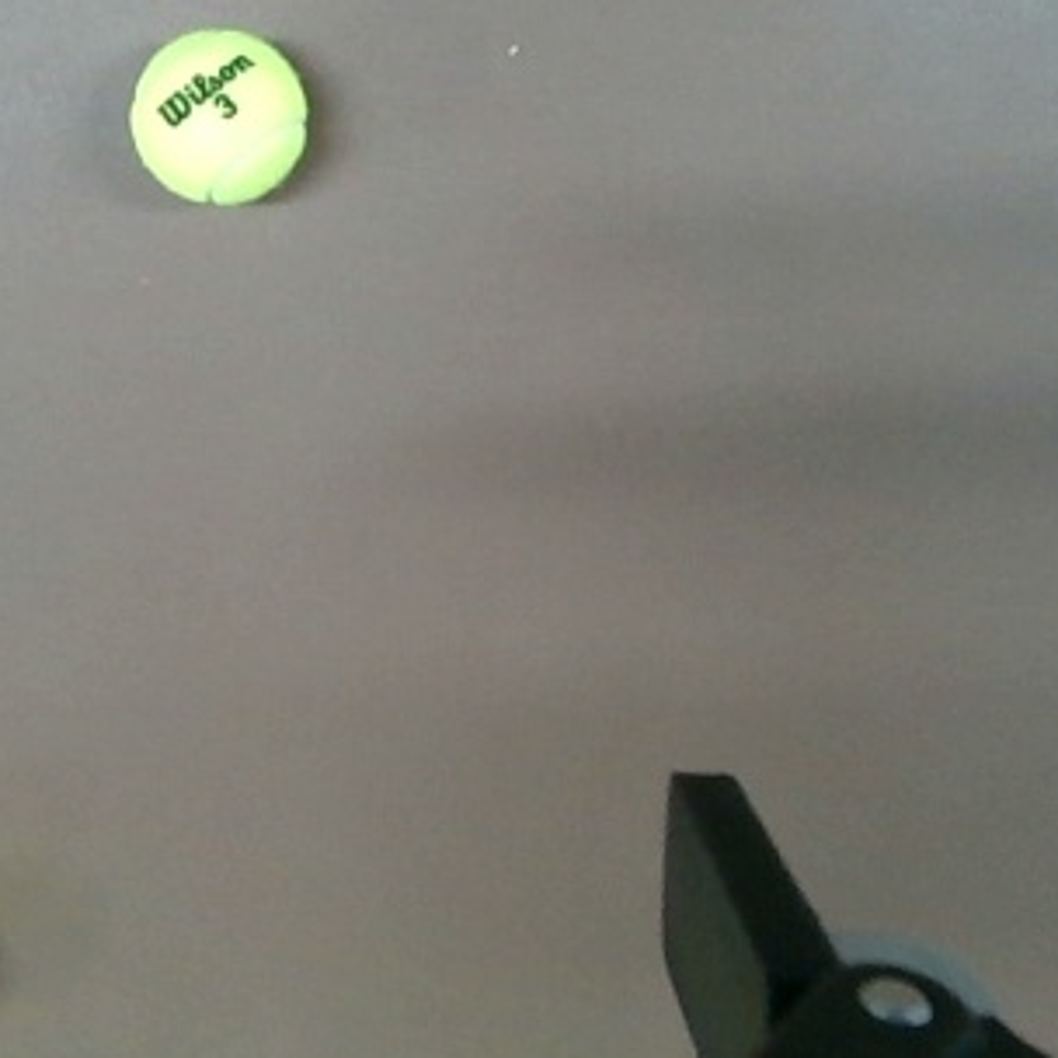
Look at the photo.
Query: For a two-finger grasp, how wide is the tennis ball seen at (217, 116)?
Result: 2.6 in
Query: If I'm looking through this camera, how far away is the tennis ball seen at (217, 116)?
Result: 19.9 in
